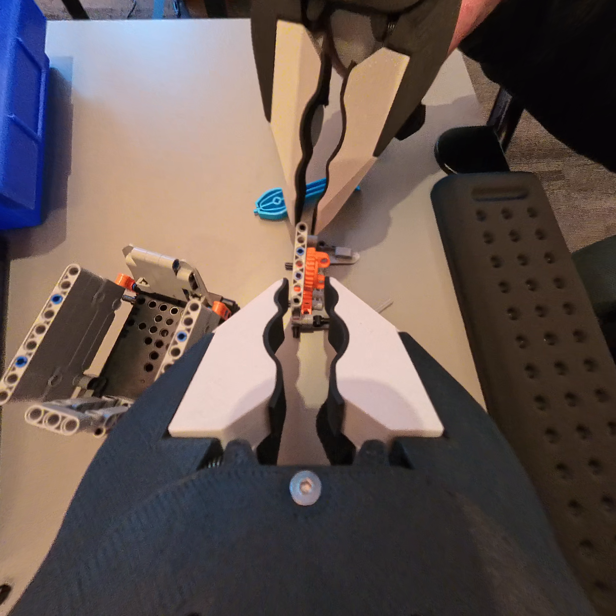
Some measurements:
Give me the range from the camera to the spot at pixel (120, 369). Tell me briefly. About 0.168m.
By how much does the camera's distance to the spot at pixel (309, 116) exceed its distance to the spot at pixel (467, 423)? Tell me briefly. Around 0.085m, I think.
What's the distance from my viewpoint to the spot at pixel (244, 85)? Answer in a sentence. Its depth is about 0.264m.
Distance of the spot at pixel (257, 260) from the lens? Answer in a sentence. I'd say 0.218m.
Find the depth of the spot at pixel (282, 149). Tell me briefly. Roughly 0.153m.
